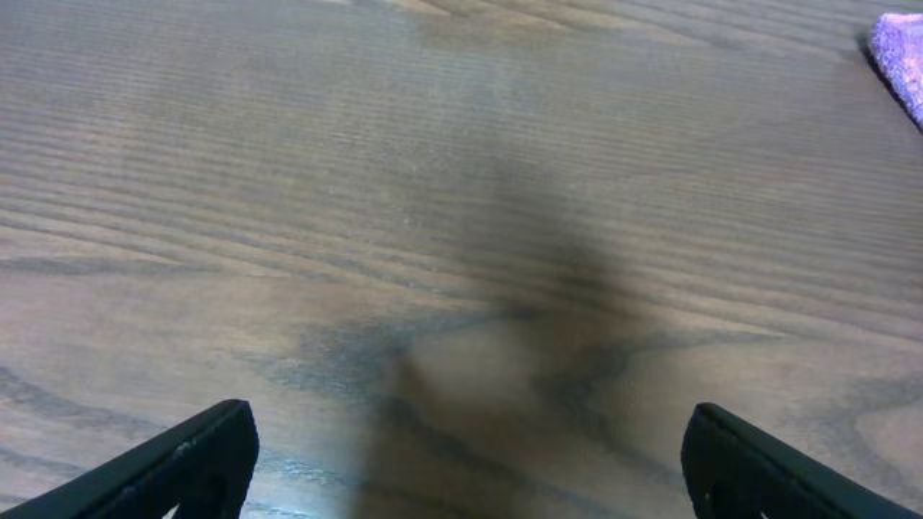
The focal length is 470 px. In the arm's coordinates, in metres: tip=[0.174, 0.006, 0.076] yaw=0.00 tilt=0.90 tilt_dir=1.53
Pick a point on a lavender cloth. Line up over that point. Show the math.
Lavender cloth: at (896, 38)
Where the gripper would land: (448, 452)
Offset right in the picture ~ 0.260 m
Offset up in the picture ~ 0.232 m
Picture right, in the arm's axes = (cos(yaw), sin(yaw)) = (cos(0.00), sin(0.00)) = (1.000, 0.000)
Picture up, in the arm's axes = (-sin(yaw), cos(yaw)) = (0.000, 1.000)
Move = offset right * picture right + offset up * picture up = 0.260 * (1.000, 0.000) + 0.232 * (0.000, 1.000) = (0.260, 0.232) m
Target = tip + move = (0.174, 0.006) + (0.260, 0.232) = (0.434, 0.238) m
Length of the move = sqrt(0.260**2 + 0.232**2) = 0.348 m
Lined up before moving (within 0.02 m)? 0.348 >= 0.02, so no
